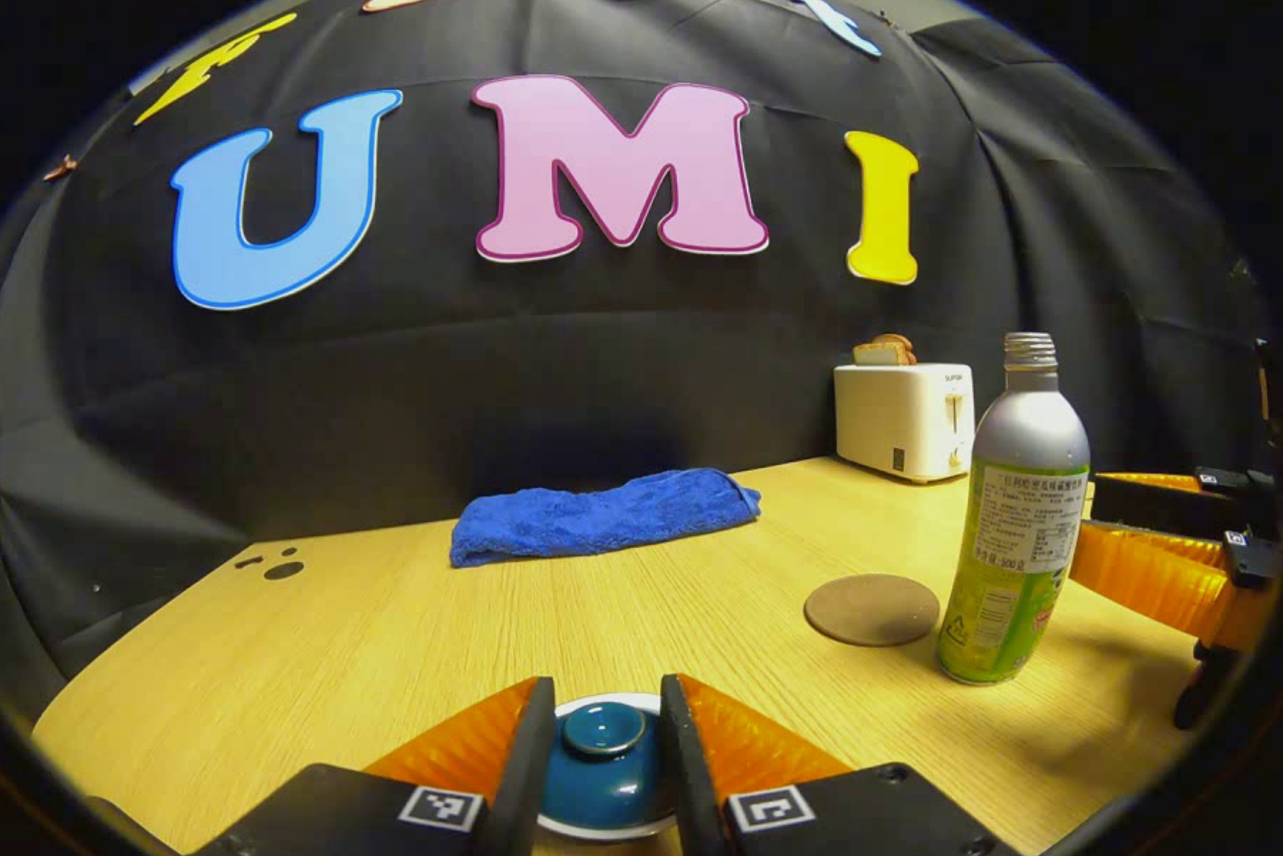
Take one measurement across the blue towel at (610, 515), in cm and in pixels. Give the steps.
Actual span ≈ 32.9 cm
Edge pixels: (452, 536), (760, 496)
Span in pixels = √((760 - 452)² + (536 - 496)²) = 311 px
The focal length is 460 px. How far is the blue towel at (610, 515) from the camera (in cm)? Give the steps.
Distance = focal length × actual span / span in pixels = 460 × 32.9 / 311 = 48.7 cm
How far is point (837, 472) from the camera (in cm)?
60.8
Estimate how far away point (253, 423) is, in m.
0.451
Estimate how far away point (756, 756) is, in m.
0.087
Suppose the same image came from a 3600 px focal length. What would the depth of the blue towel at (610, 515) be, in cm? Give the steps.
Distance = focal length × actual span / span in pixels = 3600 × 32.9 / 311 = 380.8 cm
